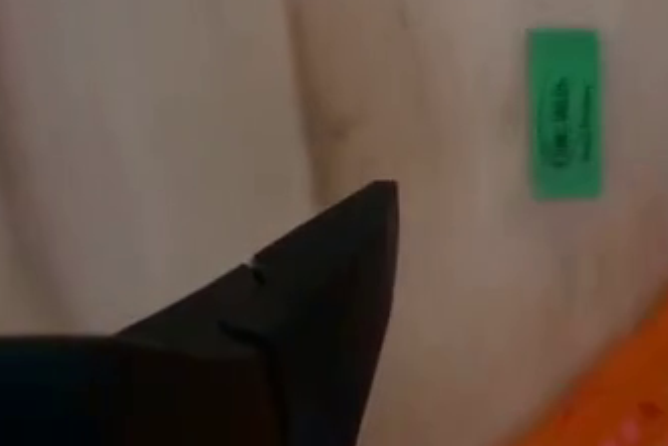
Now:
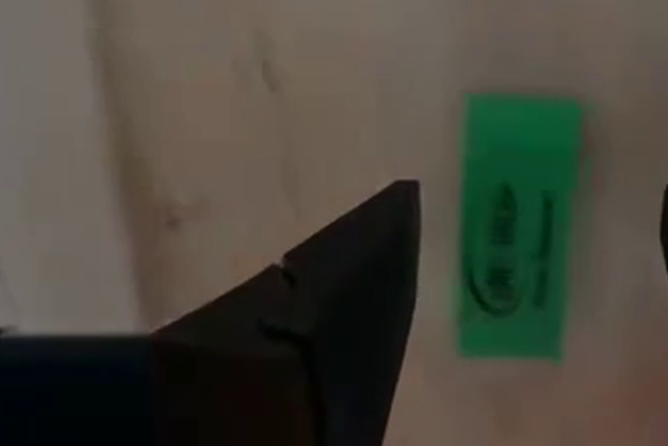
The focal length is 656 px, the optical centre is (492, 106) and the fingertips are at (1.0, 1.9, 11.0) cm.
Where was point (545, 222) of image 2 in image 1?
[585, 103]
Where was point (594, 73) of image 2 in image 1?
[603, 9]
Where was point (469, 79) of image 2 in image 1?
[527, 17]
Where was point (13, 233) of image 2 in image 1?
[220, 155]
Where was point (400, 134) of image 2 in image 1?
[489, 56]
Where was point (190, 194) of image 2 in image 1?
[355, 108]
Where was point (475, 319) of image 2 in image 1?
[542, 171]
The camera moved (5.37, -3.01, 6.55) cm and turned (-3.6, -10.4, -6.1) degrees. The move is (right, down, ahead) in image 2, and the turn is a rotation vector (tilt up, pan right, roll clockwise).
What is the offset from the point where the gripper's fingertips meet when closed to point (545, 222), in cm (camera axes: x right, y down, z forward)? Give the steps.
Same point in image 1: (585, 103)
Lens distortion: small
Corrected for the turn = (585, 103) rotated by (3.6, 10.4, 6.1) degrees = (713, 78)
Disparity in x = 713 - 545 = 168 px
Pixels from centre = 713 - 492 = 221 px
Depth = (focal length * move right - pixels from centre * move ahead) / disparity = (656 * 5.37 - 221 * 6.55) / 168 = (3522.72 - 1447.55) / 168 = 2075.17 / 168 = 12.4 cm
Right of the camera = (x - centre x) * depth / focal length = (545 - 492) * 12.4 / 656 = 1.0 cm
Down from the camera = (y - centre y) * depth / focal length = (222 - 106) * 12.4 / 656 = 2.2 cm
From the fingertips = (right, down, depth) - fingertips = (1.0, 2.2, 12.4) - (1.0, 1.9, 11.0) = (0.0, 0.3, 1.4) cm
Between the fingers? maybe
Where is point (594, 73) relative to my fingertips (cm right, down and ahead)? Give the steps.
Same point in image 1: (603, 9)
Lens distortion: small
Corrected for the turn = (603, 9) rotated by (3.6, 10.4, 6.1) degrees = (745, -20)
Disparity in x = 745 - 594 = 151 px
Pixels from centre = 745 - 492 = 253 px
Depth = (focal length * move right - pixels from centre * move ahead) / disparity = (656 * 5.37 - 253 * 6.55) / 151 = (3522.72 - 1657.15) / 151 = 1865.57 / 151 = 12.4 cm
Right of the camera = (x - centre x) * depth / focal length = (594 - 492) * 12.4 / 656 = 1.9 cm
Down from the camera = (y - centre y) * depth / focal length = (73 - 106) * 12.4 / 656 = -0.6 cm
From the fingertips = (right, down, depth) - fingertips = (1.9, -0.6, 12.4) - (1.0, 1.9, 11.0) = (0.9, -2.5, 1.4) cm
Between the fingers? no
